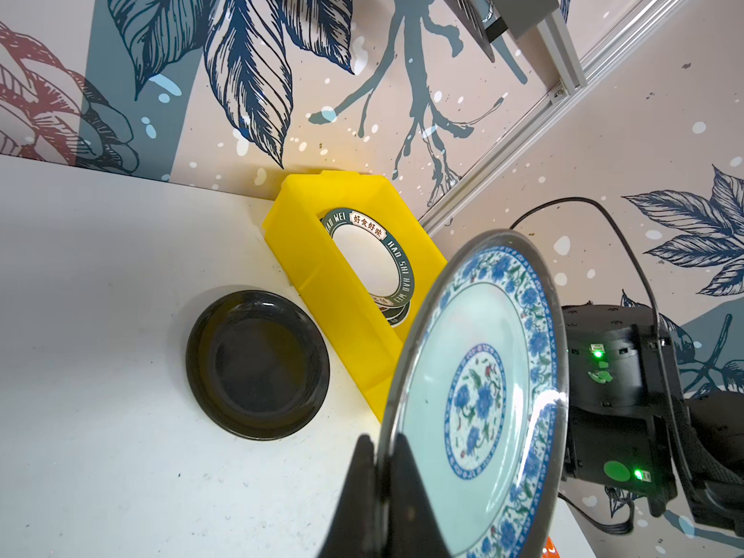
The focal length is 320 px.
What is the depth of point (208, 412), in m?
0.272
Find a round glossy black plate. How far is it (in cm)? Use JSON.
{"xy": [256, 363], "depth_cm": 33.3}
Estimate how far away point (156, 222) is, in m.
0.353
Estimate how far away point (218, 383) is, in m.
0.296
